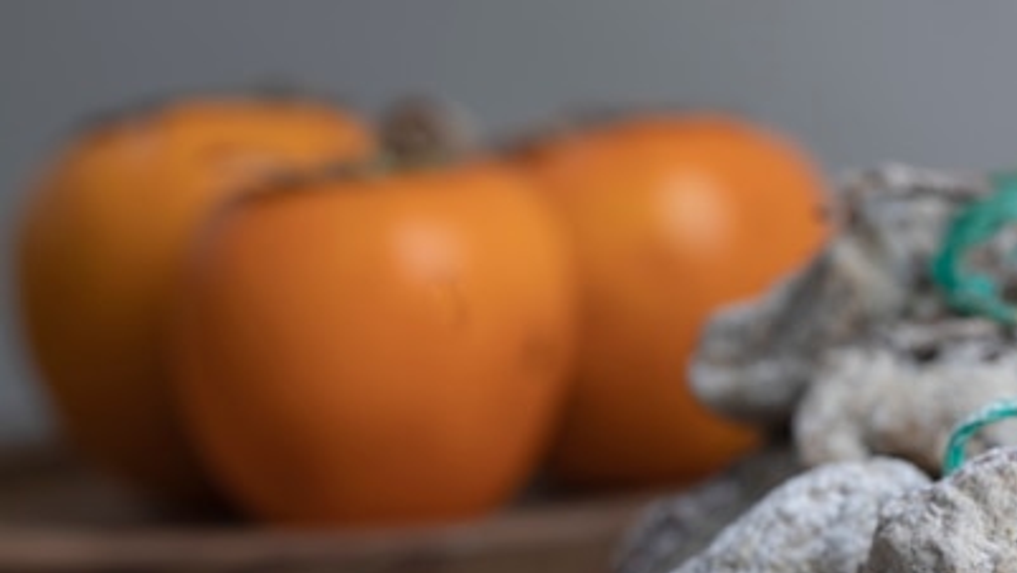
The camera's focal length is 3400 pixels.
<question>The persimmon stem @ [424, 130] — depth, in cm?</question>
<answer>It's roughly 59.0 centimeters from the lens.</answer>
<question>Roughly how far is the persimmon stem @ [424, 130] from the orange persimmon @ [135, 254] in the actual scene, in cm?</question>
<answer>5.7 centimeters or so.</answer>
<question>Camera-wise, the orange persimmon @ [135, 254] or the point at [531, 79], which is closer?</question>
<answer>The orange persimmon @ [135, 254], by the look of it.</answer>
